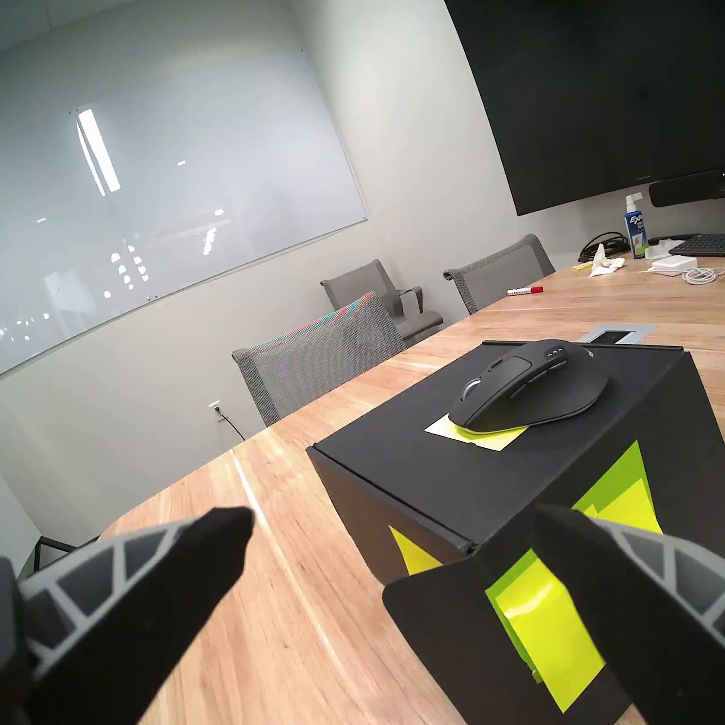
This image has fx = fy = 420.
Operator: Would you mind estimating how wide the black mouse is? Reply in plain English.
Robot: Measured across, the black mouse comes to 5.3 centimeters.
Operator: Could you tell me how long the black mouse is in the real world? Reply in plain English.
Robot: The longest visible dimension of the black mouse is 9.3 centimeters.
Operator: Straight-line distance, the box seen at 434,509 to the yellow-green sticky note seen at 495,441? Reply in plain English.
Robot: Taking depth into account, the box seen at 434,509 and the yellow-green sticky note seen at 495,441 are 6.5 centimeters apart.
Operator: Compute the depth of the yellow-green sticky note seen at 495,441 in camera coordinates. Reply in plain English.
Robot: The photo places the yellow-green sticky note seen at 495,441 at a depth of 26.0 centimeters.
